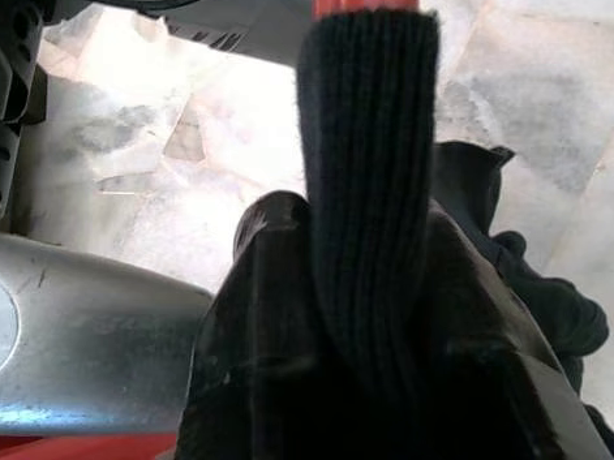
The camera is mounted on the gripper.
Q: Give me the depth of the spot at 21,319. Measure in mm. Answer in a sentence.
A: Seen from the camera, the spot at 21,319 lies at a depth of 227 millimeters.
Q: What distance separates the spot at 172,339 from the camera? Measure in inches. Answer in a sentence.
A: In this image, the depth of the spot at 172,339 is roughly 10.5 inches.
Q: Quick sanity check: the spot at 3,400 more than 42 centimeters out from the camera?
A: Nope
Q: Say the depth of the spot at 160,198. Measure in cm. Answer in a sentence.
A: From the viewpoint of this photo, the spot at 160,198 is 99.9 centimeters away.
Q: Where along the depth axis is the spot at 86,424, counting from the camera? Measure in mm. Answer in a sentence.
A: The depth of the spot at 86,424 is 244 millimeters.
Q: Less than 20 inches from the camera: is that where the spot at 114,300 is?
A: Yep
